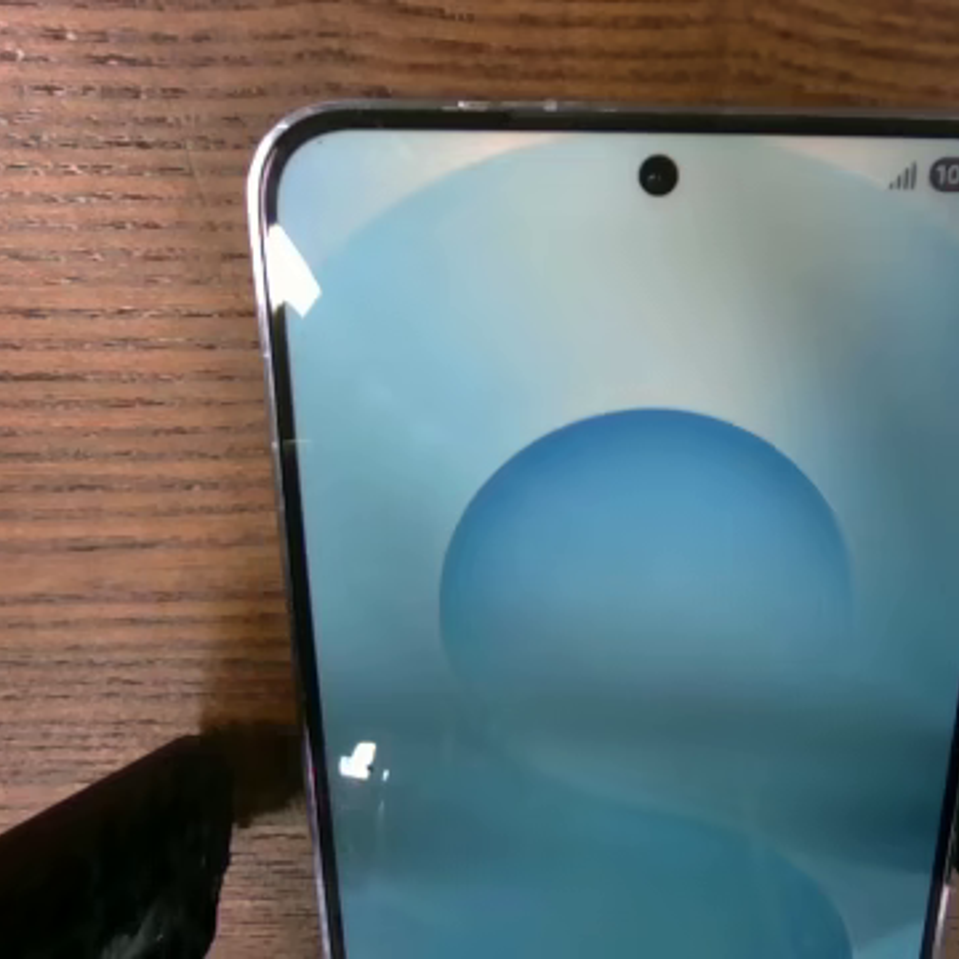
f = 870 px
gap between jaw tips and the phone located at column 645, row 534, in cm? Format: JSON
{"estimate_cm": 3.1}
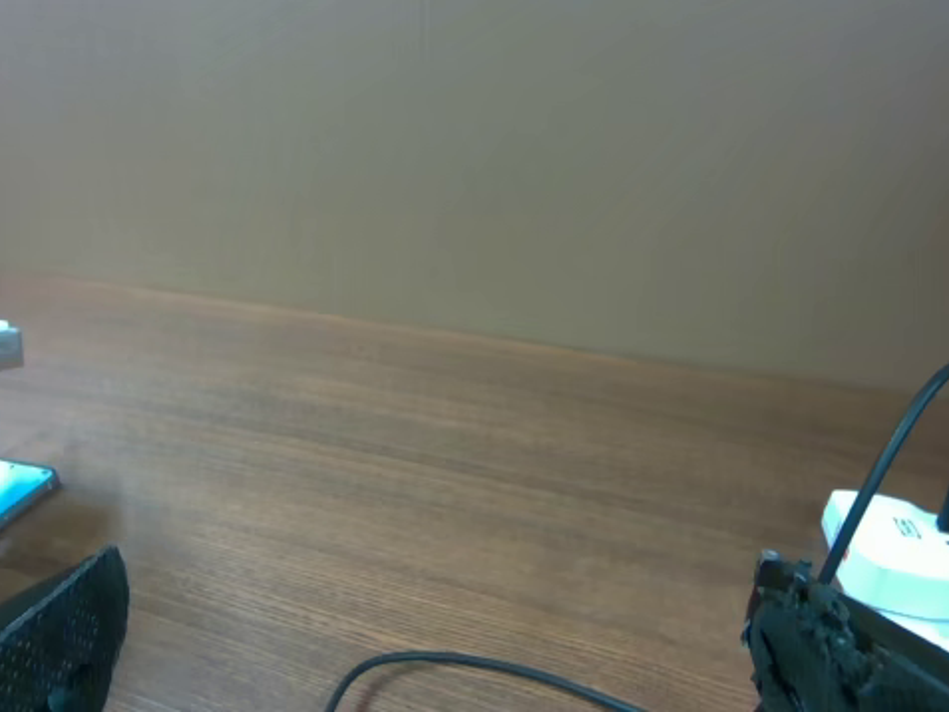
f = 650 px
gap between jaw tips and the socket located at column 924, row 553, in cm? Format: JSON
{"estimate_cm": 30.2}
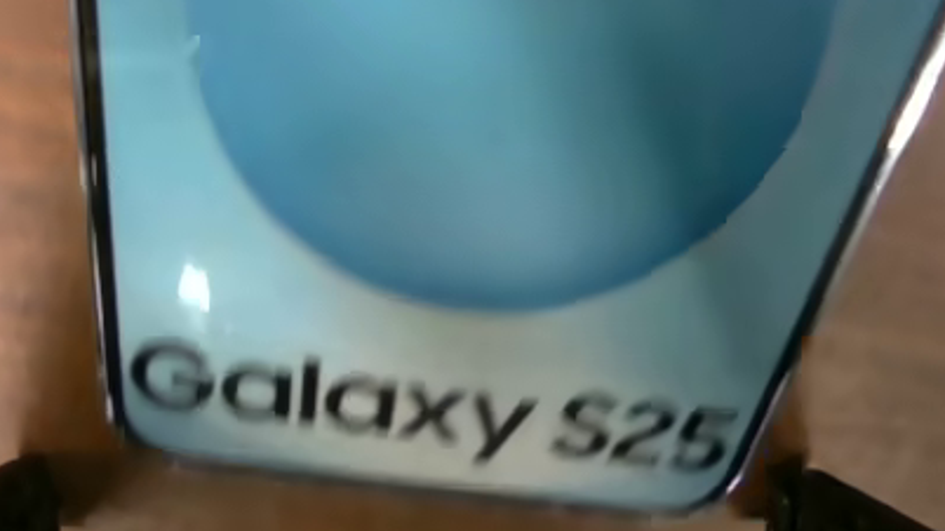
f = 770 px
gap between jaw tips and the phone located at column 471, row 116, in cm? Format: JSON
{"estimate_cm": 5.1}
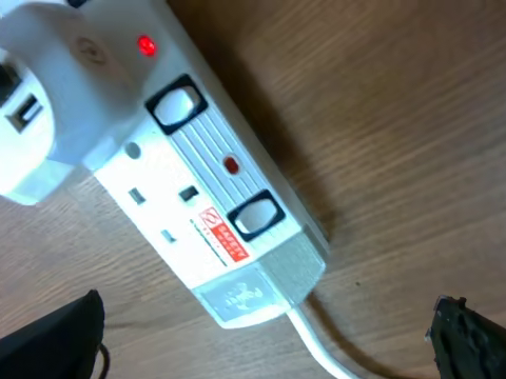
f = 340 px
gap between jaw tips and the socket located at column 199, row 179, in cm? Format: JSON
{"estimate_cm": 6.5}
